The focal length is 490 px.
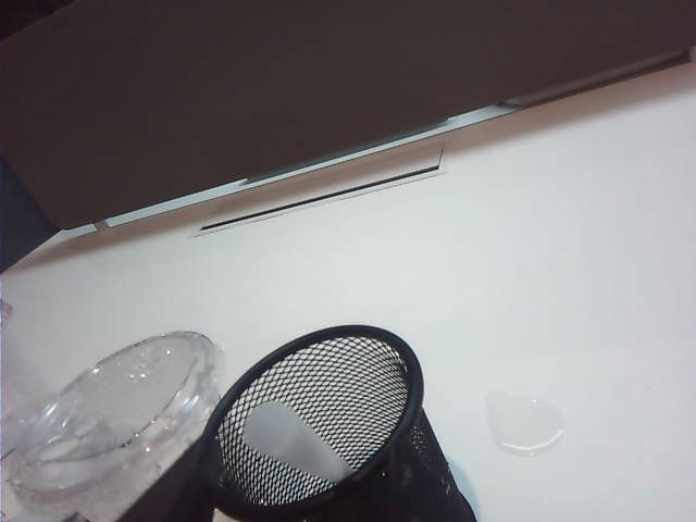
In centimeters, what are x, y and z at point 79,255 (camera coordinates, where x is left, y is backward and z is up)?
(48.7, -88.3, 0.8)

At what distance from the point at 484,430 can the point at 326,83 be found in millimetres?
578

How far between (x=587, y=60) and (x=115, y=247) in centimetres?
76.9

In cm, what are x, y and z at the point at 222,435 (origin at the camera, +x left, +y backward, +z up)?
(5.2, -19.7, -7.0)

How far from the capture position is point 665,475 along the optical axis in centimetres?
21.6

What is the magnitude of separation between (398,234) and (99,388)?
1.067ft

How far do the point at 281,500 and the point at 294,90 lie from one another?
643mm

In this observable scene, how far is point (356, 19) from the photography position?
0.654 m

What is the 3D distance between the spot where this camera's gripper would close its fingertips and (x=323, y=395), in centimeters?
13.7

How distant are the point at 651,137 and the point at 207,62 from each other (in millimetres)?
587

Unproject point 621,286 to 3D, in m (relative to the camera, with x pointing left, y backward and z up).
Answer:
(-0.175, -0.325, -0.018)

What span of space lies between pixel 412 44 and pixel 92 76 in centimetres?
50.0

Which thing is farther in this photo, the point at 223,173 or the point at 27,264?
the point at 27,264

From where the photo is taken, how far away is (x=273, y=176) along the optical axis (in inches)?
33.71

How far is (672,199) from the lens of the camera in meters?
0.386

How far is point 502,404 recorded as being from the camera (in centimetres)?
28.0

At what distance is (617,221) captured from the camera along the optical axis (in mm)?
388

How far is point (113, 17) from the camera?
2.337 ft

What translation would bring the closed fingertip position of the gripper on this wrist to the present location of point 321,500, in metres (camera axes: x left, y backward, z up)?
(0.001, -0.057, -0.037)

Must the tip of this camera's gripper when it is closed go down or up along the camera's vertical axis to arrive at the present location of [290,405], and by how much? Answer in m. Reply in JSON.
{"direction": "down", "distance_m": 0.030}

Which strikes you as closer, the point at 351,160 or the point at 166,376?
the point at 166,376

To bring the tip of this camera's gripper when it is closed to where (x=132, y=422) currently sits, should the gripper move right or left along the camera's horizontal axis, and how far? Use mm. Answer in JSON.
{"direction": "left", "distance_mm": 83}

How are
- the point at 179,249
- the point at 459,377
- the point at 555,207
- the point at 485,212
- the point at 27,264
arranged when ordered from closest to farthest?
the point at 459,377 < the point at 555,207 < the point at 485,212 < the point at 179,249 < the point at 27,264

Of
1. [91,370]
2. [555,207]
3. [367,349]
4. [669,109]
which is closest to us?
[367,349]

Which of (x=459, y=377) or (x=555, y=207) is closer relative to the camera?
(x=459, y=377)

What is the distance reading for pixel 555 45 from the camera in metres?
0.633

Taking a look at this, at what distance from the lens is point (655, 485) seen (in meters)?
0.214
